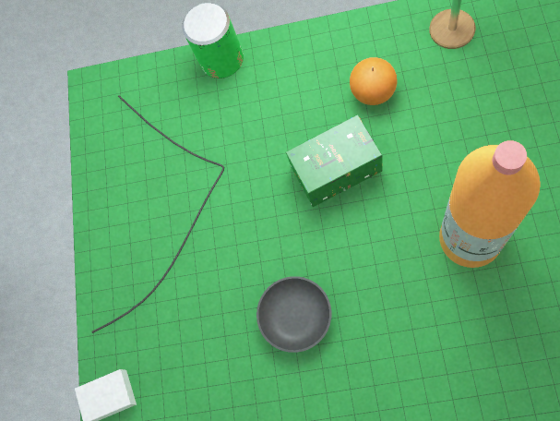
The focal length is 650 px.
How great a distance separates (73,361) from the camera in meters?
1.894

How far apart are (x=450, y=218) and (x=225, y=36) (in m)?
0.434

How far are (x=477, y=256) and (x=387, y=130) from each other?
0.252 metres

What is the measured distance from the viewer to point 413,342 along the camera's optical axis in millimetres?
895

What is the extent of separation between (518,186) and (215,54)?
0.523 metres

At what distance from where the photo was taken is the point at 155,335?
37.55 inches

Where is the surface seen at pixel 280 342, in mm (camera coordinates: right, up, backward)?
(0, -185, -910)

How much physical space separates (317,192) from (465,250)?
0.220m

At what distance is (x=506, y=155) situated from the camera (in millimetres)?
633

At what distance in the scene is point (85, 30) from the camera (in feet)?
7.354

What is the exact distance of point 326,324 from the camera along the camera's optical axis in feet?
2.966

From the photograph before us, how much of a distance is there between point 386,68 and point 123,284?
1.674ft

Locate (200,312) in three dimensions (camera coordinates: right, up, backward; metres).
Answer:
(-0.116, -0.150, -0.954)

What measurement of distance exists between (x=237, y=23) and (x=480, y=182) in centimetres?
163.2

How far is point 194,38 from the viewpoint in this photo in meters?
0.967

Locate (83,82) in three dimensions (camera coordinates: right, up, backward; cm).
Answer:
(-33.6, 21.8, -110.5)

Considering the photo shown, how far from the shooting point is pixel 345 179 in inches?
36.77

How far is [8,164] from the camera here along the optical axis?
212.6cm
